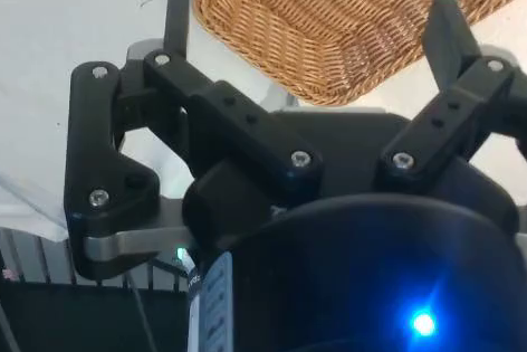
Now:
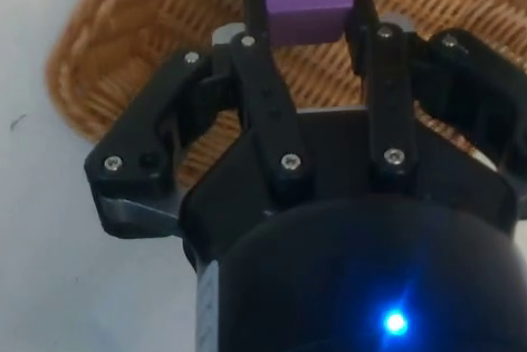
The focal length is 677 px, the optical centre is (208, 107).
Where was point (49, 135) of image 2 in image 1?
[164, 14]
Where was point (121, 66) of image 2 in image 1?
out of view
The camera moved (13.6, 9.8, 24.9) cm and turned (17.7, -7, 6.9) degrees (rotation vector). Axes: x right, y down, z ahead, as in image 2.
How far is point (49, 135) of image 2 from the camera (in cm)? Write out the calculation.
In image 1: (164, 14)
Lens distortion: small
With the camera's turn undone = (164, 14) rotated by (-17.7, 7, -6.9) degrees = (249, 226)
Shift in x = 249 − 49 = 200 px
Pixels from centre = 249 − 208 = 41 px
Depth = (focal length × move right − pixels from centre × move ahead) / shift = (677 × 13.6 − 41 × 24.9) / 200 = (9207.2 − 1020.9) / 200 = 8186.3 / 200 = 40.9 cm
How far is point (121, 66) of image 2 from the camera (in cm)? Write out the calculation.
In image 1: out of view, so can't triangulate
Depth ≈ 35.2 cm
